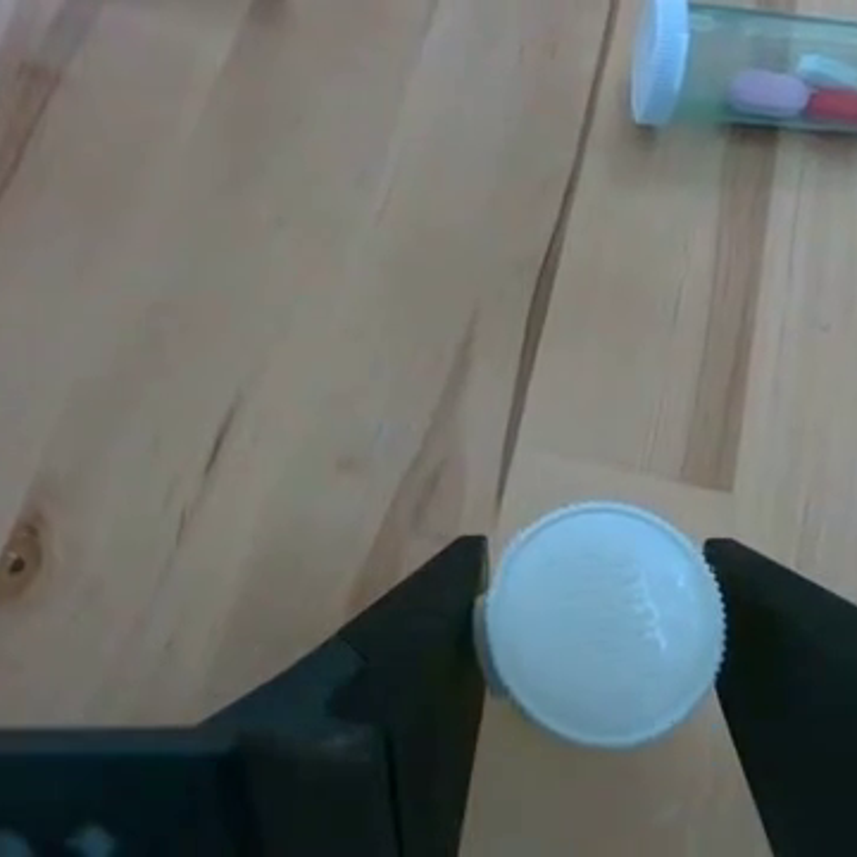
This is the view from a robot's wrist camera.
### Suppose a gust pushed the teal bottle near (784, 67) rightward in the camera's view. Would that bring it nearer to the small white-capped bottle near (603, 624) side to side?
no

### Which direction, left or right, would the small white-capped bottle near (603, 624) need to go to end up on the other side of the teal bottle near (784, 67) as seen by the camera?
right

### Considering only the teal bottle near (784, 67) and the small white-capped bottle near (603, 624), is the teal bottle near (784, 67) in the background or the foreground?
the background

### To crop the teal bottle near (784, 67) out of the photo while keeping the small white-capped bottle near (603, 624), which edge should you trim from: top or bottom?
top

